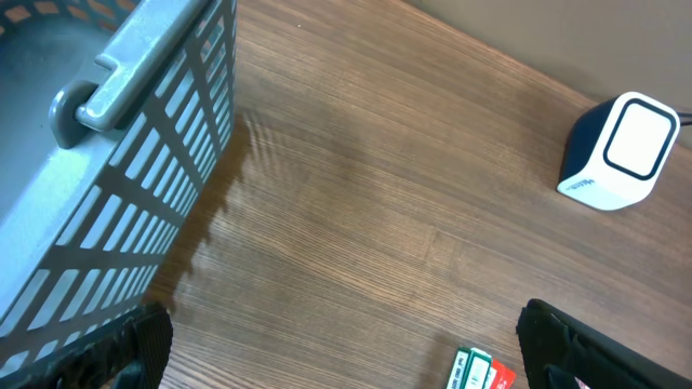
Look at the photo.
Looking at this photo, would you say point <191, 272> is nearer to the camera than the basket at <129, 162>? Write 1 for yes and 0 for no.
0

Looking at this photo, would you say point <145, 230> is nearer to the camera than point <225, 240>? Write 1 for yes and 0 for no.
1

Looking at this photo, would you say point <599, 84> is nearer to the camera than point <591, 168>? Write 1 for yes and 0 for no.
0

distance point <191, 272> and point <225, 240>
Roughly 1.8 inches

What is the true 3D distance from the basket at <129, 162> to point <145, 230>?
Roughly 3.3 inches

How much is the distance from point <599, 84> to point <591, 168>?
Roughly 6.4 inches

distance from camera to point <168, 279>?
Roughly 13.7 inches

Report the depth value at point <236, 155>.
Roughly 15.3 inches

